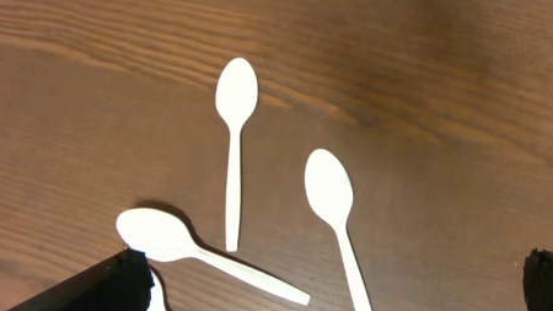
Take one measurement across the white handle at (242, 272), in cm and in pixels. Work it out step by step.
Actual size ~ 10.2 cm
Opposite edges: (195, 252), (309, 300)
Apparent size = sqrt((309 - 195)**2 + (300 - 252)**2) = 124 px
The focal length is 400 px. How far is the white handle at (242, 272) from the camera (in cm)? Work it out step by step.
Distance = focal length * actual size / apparent size = 400 * 10.2 / 124 = 32.9 cm
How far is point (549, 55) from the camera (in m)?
0.348
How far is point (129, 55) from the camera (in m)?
0.372
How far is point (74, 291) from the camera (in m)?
0.070
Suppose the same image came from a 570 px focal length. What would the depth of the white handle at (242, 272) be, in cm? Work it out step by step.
Distance = focal length * actual size / apparent size = 570 * 10.2 / 124 = 46.9 cm
